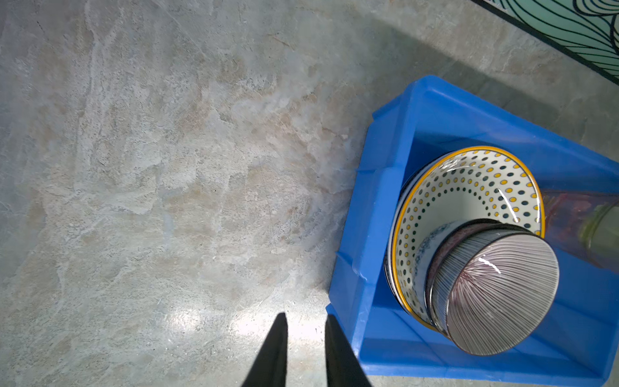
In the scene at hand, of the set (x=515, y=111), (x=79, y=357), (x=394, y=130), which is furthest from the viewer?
(x=515, y=111)

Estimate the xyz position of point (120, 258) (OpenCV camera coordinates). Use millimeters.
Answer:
(-191, 57, 225)

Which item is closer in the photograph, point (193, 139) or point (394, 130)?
point (394, 130)

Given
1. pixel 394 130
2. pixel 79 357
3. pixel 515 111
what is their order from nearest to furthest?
pixel 394 130, pixel 79 357, pixel 515 111

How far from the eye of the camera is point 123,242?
22.4cm

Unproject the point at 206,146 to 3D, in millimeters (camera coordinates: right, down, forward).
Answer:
(-106, -53, 235)

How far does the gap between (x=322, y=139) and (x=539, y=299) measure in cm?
25.9

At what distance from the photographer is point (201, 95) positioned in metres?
0.230

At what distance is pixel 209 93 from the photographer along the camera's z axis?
23.1 centimetres

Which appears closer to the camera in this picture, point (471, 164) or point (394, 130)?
point (394, 130)

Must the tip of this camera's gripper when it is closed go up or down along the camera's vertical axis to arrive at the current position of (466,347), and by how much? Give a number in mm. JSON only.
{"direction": "down", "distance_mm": 75}

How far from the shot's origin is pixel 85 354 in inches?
8.85

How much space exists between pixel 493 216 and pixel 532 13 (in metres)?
0.281

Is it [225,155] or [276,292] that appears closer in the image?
[225,155]

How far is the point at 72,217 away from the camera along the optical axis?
0.699ft

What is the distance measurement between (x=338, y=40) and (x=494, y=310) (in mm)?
323

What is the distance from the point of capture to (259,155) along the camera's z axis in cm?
24.8

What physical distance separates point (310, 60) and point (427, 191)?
19.7 centimetres

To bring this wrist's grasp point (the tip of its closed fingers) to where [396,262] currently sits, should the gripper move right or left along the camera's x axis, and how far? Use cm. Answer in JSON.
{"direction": "right", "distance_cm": 9.5}

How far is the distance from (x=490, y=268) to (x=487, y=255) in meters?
0.020

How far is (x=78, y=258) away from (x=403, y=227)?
13.52 inches

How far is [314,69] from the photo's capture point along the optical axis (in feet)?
0.831

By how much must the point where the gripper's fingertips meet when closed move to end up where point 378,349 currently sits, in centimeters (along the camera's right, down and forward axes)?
(6.9, 8.1, 11.0)

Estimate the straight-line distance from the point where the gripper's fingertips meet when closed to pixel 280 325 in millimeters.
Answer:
14

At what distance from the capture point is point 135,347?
9.26 inches

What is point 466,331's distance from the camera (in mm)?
213

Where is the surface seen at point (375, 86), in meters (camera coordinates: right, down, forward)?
(0.088, -0.132, 0.272)
